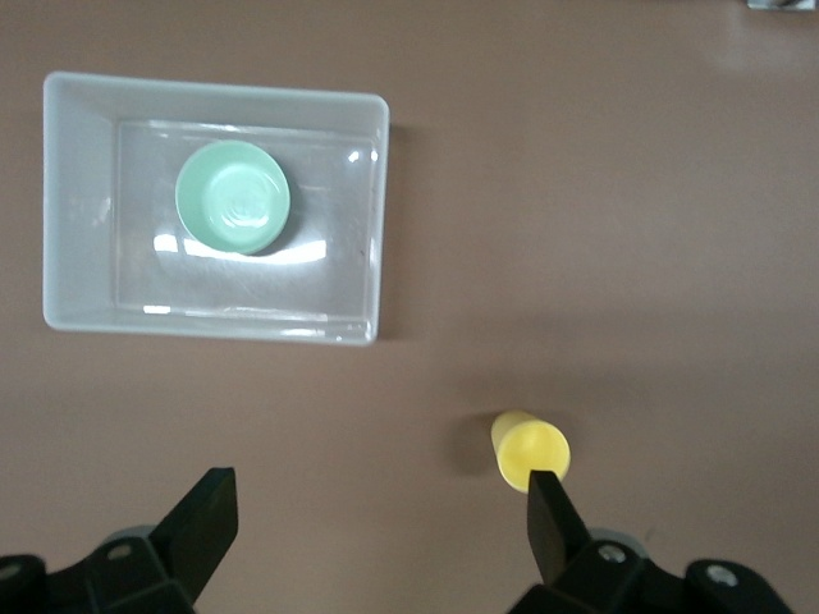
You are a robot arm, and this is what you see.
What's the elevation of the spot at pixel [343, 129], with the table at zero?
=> It's 0.6 inches up.
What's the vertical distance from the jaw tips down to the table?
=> The drop is 16.7 inches.
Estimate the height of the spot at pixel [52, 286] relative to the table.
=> Its height is 3.5 inches.
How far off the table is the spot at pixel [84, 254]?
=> Its height is 1.7 inches.
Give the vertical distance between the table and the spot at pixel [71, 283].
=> It's 2.4 inches up.
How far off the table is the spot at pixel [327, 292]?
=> It's 0.0 inches up.
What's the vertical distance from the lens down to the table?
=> The camera is at 23.0 inches.
